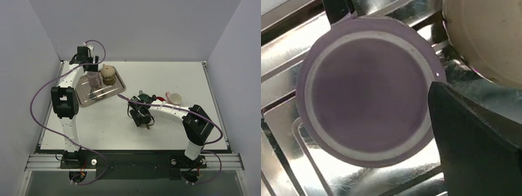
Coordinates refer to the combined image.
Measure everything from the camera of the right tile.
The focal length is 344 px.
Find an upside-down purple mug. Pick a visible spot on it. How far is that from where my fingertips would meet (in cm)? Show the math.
Where the fingertips would meet: pixel (335, 87), depth ≈ 14.9 cm
Upside-down purple mug: pixel (370, 90), depth ≈ 18.0 cm
Ahead = object depth - fingertip depth = 18.0 - 14.9 = 3.1 cm
Right of the fingertips ≈ 1.8 cm
Down from the fingertips ≈ 0.5 cm
Distance = √(ahead² + right² + down²) = √(3.1² + 1.8² + 0.5²) = 3.6 cm
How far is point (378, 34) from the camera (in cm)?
17.5
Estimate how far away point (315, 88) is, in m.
0.18
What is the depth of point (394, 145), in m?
0.18
